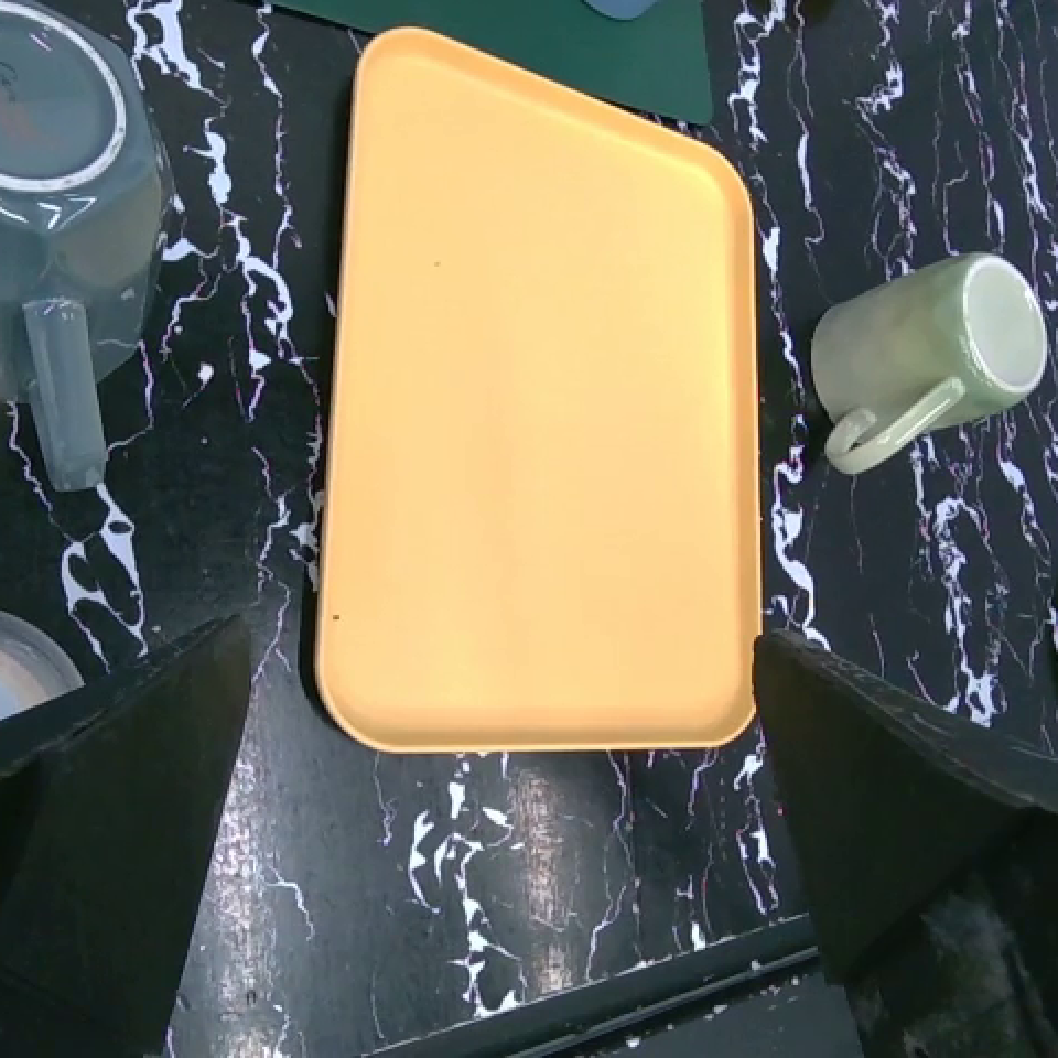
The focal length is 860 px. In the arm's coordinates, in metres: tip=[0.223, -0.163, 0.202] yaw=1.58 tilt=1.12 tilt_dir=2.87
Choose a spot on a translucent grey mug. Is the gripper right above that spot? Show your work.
Translucent grey mug: at (7, 199)
Spot straight below the gripper: (250, 668)
Gap right in the picture ≈ -0.087 m
Gap up in the picture ≈ 0.102 m
Picture right, in the arm's axes = (cos(yaw), sin(yaw)) = (cos(1.58), sin(1.58)) = (-0.009, 1.000)
Picture up, in the arm's axes = (-sin(yaw), cos(yaw)) = (-1.000, -0.009)
Move = gap right * picture right + gap up * picture up = -0.087 * (-0.009, 1.000) + 0.102 * (-1.000, -0.009) = (-0.101, -0.088) m
Target = tip + move = (0.223, -0.163) + (-0.101, -0.088) = (0.122, -0.251) m
Length of the move = sqrt((-0.101)^2 + (-0.088)^2) = 0.134 m
Lined up (within 0.02 m)? 0.134 >= 0.02, so no
